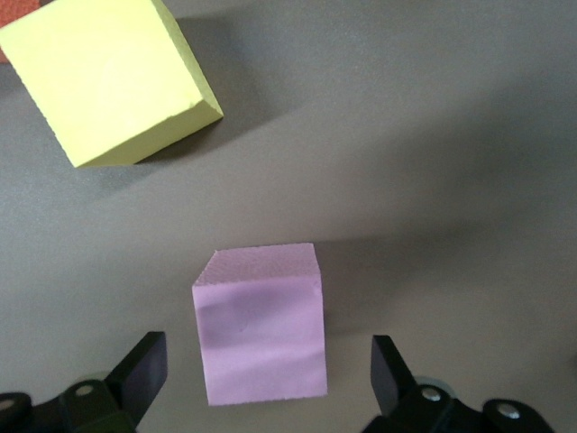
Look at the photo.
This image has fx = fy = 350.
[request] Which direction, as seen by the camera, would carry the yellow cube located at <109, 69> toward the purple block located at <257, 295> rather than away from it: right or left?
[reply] Right
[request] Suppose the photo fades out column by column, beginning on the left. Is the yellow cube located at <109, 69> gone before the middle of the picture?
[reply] Yes
